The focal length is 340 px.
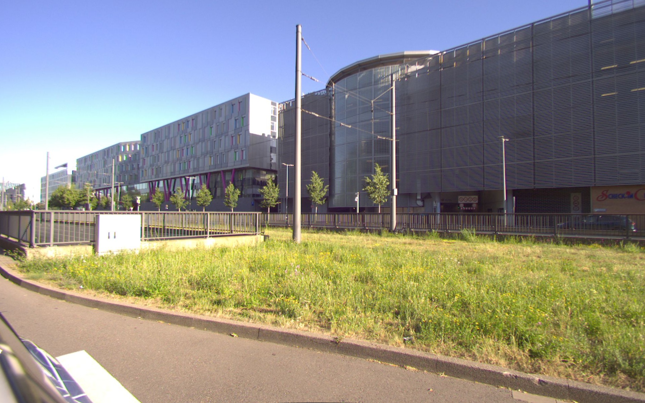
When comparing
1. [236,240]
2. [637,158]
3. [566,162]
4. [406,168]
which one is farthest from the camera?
[406,168]

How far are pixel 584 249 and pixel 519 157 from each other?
1207 inches

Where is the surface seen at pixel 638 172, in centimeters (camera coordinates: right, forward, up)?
(3108, 3247, 263)

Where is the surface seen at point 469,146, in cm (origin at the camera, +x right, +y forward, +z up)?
(1948, 4297, 669)

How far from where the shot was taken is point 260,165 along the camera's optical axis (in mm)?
77297

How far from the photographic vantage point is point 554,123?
37.0m

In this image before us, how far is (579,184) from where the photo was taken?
35.4 m

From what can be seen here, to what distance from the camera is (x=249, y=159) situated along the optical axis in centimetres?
7509

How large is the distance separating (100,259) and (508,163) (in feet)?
140

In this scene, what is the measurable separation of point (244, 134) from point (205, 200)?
18267mm

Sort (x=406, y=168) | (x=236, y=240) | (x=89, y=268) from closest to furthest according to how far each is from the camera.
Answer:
(x=89, y=268), (x=236, y=240), (x=406, y=168)

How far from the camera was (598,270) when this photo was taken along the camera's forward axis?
24.5 ft

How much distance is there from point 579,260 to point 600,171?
32906mm

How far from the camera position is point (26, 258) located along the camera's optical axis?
28.8 feet

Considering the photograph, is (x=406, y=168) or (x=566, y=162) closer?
(x=566, y=162)

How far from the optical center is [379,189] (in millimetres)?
39446

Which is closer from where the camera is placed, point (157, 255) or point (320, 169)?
point (157, 255)

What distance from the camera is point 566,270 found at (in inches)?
316

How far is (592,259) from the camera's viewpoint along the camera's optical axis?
9.86m

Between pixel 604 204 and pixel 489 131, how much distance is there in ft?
45.5

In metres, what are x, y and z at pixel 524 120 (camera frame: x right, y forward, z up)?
(24.69, 39.98, 9.27)

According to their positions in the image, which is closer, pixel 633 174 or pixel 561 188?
pixel 633 174

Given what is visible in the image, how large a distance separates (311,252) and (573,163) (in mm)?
37211
